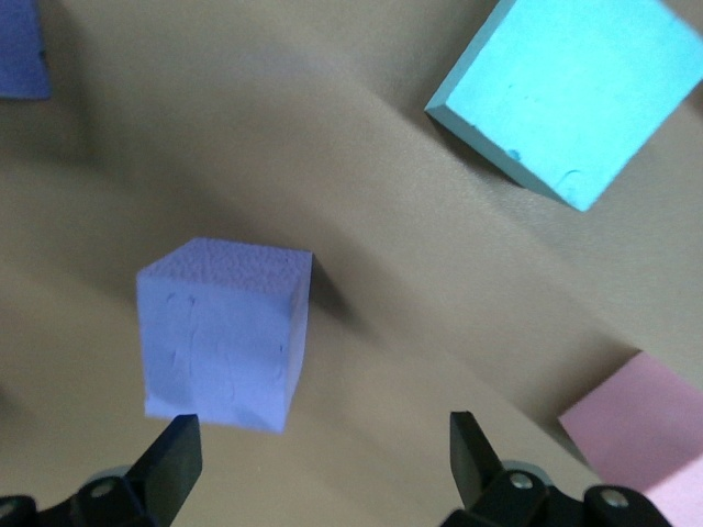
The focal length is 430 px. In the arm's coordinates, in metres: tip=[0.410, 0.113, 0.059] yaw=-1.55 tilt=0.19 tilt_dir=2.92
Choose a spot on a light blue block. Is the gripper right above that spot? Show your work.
Light blue block: at (562, 85)
Going straight down, the gripper lands at: (337, 340)
Offset right in the image: about 0.079 m
Offset up in the image: about 0.120 m
Image right, in the arm's axes = (cos(yaw), sin(yaw)) = (cos(-1.55), sin(-1.55)) = (0.021, -1.000)
Image up, in the arm's axes = (-sin(yaw), cos(yaw)) = (1.000, 0.021)
Move = offset right * image right + offset up * image up = 0.079 * (0.021, -1.000) + 0.120 * (1.000, 0.021) = (0.122, -0.076) m
Target = tip + move = (0.410, 0.113) + (0.122, -0.076) = (0.532, 0.037) m
Length of the move = sqrt(0.122^2 + (-0.076)^2) = 0.144 m
Lined up (within 0.02 m)? 0.144 >= 0.02, so no
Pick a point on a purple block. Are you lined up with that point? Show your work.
Purple block: at (223, 304)
Going straight down, the gripper lands at: (337, 340)
Offset right in the image: about -0.038 m
Offset up in the image: about 0.045 m
Image right, in the arm's axes = (cos(yaw), sin(yaw)) = (cos(-1.55), sin(-1.55)) = (0.021, -1.000)
Image up, in the arm's axes = (-sin(yaw), cos(yaw)) = (1.000, 0.021)
Move = offset right * image right + offset up * image up = -0.038 * (0.021, -1.000) + 0.045 * (1.000, 0.021) = (0.044, 0.039) m
Target = tip + move = (0.410, 0.113) + (0.044, 0.039) = (0.454, 0.152) m
Length of the move = sqrt(0.044^2 + 0.039^2) = 0.059 m
Lined up (within 0.02 m)? 0.059 >= 0.02, so no
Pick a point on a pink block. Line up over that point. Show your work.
Pink block: at (635, 427)
Going straight down, the gripper lands at: (337, 340)
Offset right in the image: about 0.141 m
Offset up in the image: about -0.026 m
Image right, in the arm's axes = (cos(yaw), sin(yaw)) = (cos(-1.55), sin(-1.55)) = (0.021, -1.000)
Image up, in the arm's axes = (-sin(yaw), cos(yaw)) = (1.000, 0.021)
Move = offset right * image right + offset up * image up = 0.141 * (0.021, -1.000) + (-0.026) * (1.000, 0.021) = (-0.023, -0.142) m
Target = tip + move = (0.410, 0.113) + (-0.023, -0.142) = (0.387, -0.029) m
Length of the move = sqrt((-0.023)^2 + (-0.142)^2) = 0.144 m
Lined up already (within 0.02 m)? 0.144 >= 0.02, so no
